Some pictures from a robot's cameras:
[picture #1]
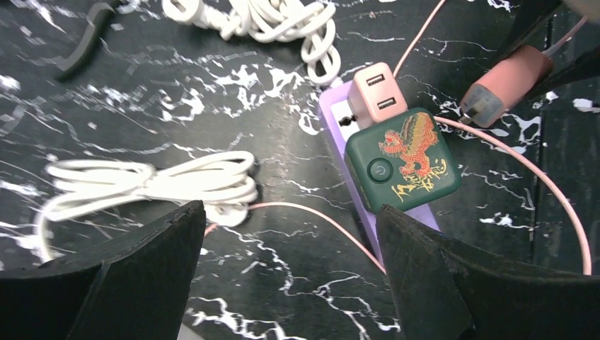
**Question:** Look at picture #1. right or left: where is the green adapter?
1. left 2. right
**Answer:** 2

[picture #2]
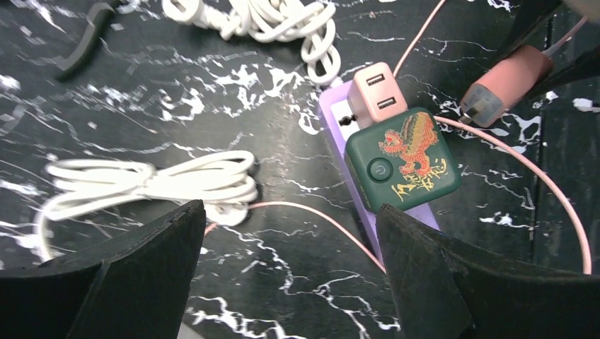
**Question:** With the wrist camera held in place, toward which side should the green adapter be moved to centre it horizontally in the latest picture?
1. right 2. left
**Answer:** 2

